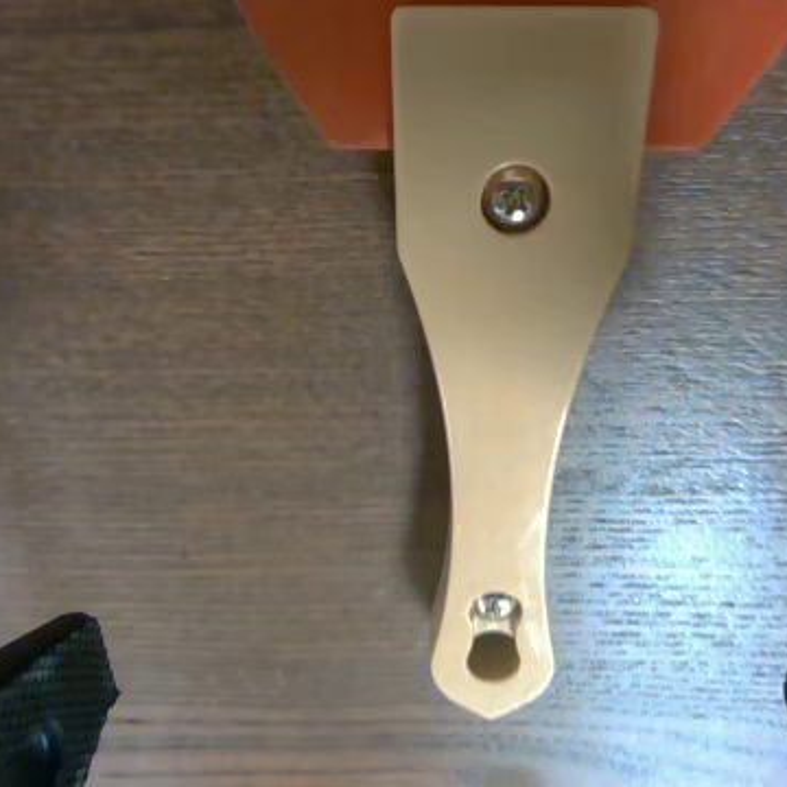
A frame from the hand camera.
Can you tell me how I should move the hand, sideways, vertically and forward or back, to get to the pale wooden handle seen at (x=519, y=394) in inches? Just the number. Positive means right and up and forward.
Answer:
0.5, 0.9, 1.2
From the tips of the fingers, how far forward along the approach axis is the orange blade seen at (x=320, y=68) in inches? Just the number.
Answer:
1.2
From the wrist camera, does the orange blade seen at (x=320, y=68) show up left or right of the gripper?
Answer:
left
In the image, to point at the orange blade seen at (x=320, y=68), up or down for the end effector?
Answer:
up
